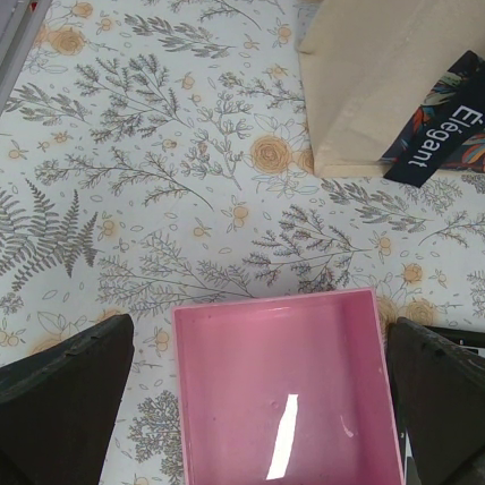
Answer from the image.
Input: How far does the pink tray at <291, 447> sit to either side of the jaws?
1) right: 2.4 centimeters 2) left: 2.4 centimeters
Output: 1
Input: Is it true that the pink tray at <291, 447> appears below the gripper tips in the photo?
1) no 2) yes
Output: 2
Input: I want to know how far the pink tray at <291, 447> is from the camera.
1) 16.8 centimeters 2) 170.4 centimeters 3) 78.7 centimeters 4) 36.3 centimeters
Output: 4
